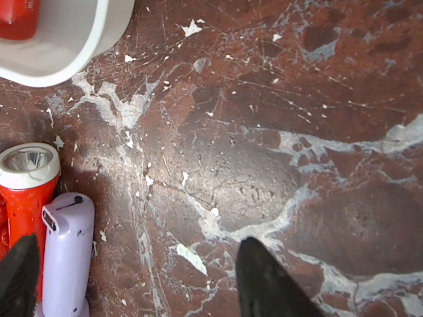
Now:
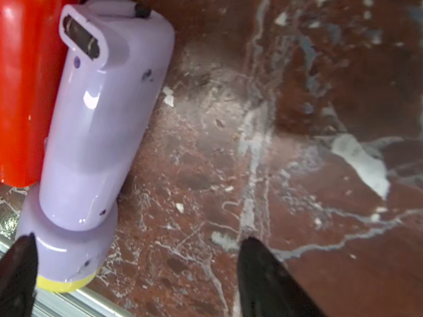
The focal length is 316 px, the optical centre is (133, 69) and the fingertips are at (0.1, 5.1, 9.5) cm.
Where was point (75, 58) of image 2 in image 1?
[49, 230]
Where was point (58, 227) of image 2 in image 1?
out of view
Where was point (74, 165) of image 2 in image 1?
[56, 282]
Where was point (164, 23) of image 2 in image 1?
[89, 202]
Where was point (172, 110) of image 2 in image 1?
[106, 243]
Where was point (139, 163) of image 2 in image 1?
[98, 277]
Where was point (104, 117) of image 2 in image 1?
[64, 257]
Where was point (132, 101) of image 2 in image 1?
[75, 247]
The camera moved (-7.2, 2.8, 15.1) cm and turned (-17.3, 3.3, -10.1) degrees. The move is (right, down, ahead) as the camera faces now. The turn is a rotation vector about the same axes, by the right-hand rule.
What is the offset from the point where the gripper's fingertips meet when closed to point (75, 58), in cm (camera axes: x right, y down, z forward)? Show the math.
Match in image 1: (49, 230)
Lens distortion: small
With the camera's turn undone = (49, 230) rotated by (17.3, -3.3, 10.1) degrees = (21, 108)
Parallax in x = 21 - 75 = -54 px
Pixels from centre = 21 - 133 = -112 px
Depth = (focal length * move right - pixels from centre * move ahead) / parallax = (316 * (-7.2) - (-112) * 15.1) / (-54) = (-2275.2 - (-1691.2)) / (-54) = -584 / (-54) = 10.8 cm
Right of the camera = (x - centre x) * depth / focal length = (75 - 133) * 10.8 / 316 = -2.0 cm
Down from the camera = (y - centre y) * depth / focal length = (58 - 69) * 10.8 / 316 = -0.4 cm
Offset = (right, down, depth) - fingertips = (-2.0, -0.4, 10.8) - (0.1, 5.1, 9.5) = (-2.1, -5.5, 1.3) cm
Would closing now pinch that exact spot? no
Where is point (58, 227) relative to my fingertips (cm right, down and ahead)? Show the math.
Match in image 1: out of view, so can't triangulate
Depth: about 13.8 cm
Right of the camera: about -3.3 cm
Down from the camera: about 6.4 cm
Offset = (right, down, depth) - fingertips = (-3.3, 6.4, 13.8) - (0.1, 5.1, 9.5) = (-3.4, 1.3, 4.3) cm
Would closing now pinch that exact spot? no
